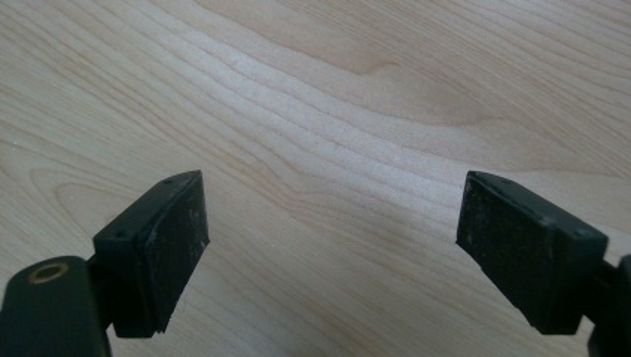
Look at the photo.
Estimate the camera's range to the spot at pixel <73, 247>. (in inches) 5.9
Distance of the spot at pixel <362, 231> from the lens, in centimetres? 14.3
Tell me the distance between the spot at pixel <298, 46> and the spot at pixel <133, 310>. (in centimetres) 13.2
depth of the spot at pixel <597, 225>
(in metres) 0.138
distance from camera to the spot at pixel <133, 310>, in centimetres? 6.7
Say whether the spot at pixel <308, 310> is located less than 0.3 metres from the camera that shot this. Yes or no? Yes
